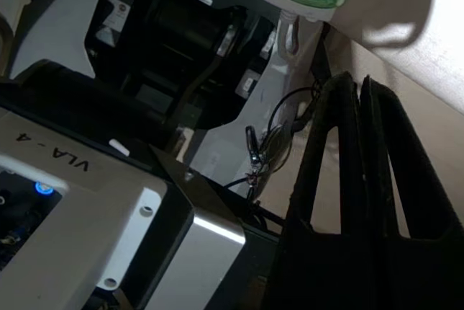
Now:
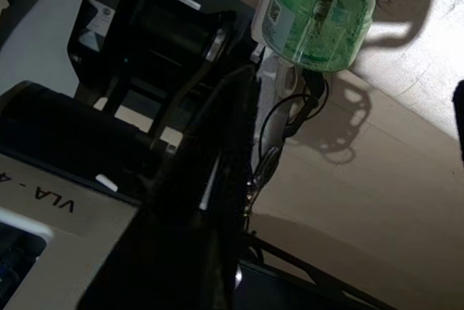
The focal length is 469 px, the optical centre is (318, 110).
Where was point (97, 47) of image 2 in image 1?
[113, 43]
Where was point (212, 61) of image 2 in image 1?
[223, 56]
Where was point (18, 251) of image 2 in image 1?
[35, 214]
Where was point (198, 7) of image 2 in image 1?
[210, 2]
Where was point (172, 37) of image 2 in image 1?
[184, 32]
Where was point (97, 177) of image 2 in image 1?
[110, 142]
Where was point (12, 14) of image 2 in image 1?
[33, 11]
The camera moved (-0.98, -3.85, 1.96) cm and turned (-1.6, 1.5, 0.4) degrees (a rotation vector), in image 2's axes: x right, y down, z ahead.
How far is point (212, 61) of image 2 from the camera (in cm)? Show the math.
In image 1: (223, 56)
Lens distortion: small
Without the rotation = (223, 56) rotated by (1.6, -1.5, -0.4) degrees = (209, 43)
Parallax in y = 43 − 61 = -18 px
Pixels from centre = 43 − 110 = -67 px
Depth = (focal length × move down − pixels from centre × move ahead) ÷ parallax = (469 × (-3.85) − (-67) × 1.96) ÷ (-18) = (-1805.65 − (-131.32)) ÷ (-18) = -1674.33 ÷ (-18) = 93.0 cm
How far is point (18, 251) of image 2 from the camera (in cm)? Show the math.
In image 1: (35, 214)
Lens distortion: small
Without the rotation = (35, 214) rotated by (1.6, -1.5, -0.4) degrees = (20, 204)
Parallax in y = 204 − 251 = -47 px
Pixels from centre = 204 − 110 = 94 px
Depth = (focal length × move down − pixels from centre × move ahead) ÷ parallax = (469 × (-3.85) − 94 × 1.96) ÷ (-47) = (-1805.65 − 184.24) ÷ (-47) = -1989.89 ÷ (-47) = 42.3 cm
